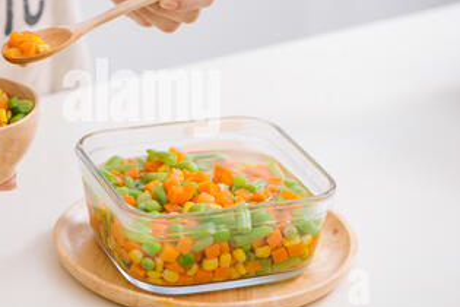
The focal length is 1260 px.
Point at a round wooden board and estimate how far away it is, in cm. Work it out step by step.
Location: (203, 303)
Endpoints: (63, 265), (338, 279)
Span in the image = √((338 - 63)² + (279 - 265)²) = 275 px
Actual span ≈ 21.0 cm
Distance = focal length · actual span / span in the image = 1260 · 21.0 / 275 = 96.2 cm
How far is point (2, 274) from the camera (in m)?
1.00
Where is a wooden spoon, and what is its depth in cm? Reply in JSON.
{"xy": [114, 12], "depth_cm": 110.2}
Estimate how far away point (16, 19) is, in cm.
134.5
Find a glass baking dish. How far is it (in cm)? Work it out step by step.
Location: (205, 227)
Endpoints: (85, 195), (322, 221)
Span in the image = √((322 - 85)² + (221 - 195)²) = 238 px
Actual span ≈ 18.0 cm
Distance = focal length · actual span / span in the image = 1260 · 18.0 / 238 = 95.3 cm
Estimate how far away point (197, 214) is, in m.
0.92
